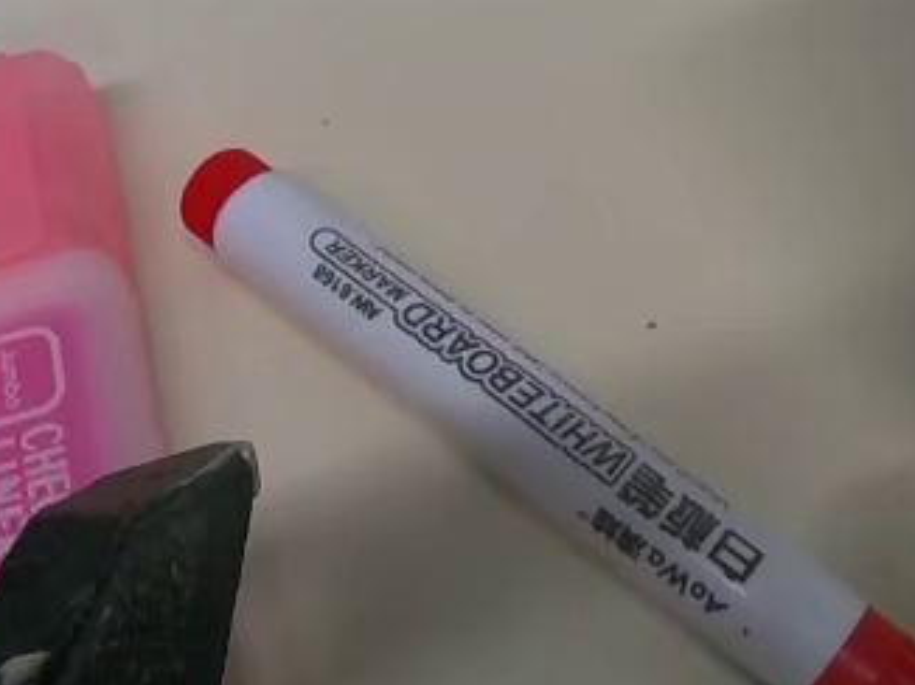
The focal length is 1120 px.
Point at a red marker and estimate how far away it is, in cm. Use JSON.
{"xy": [602, 501], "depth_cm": 11.9}
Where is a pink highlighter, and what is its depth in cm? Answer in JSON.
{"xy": [26, 430], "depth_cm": 12.1}
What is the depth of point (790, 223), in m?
0.146
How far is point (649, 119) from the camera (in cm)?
15.5
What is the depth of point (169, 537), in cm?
8.1
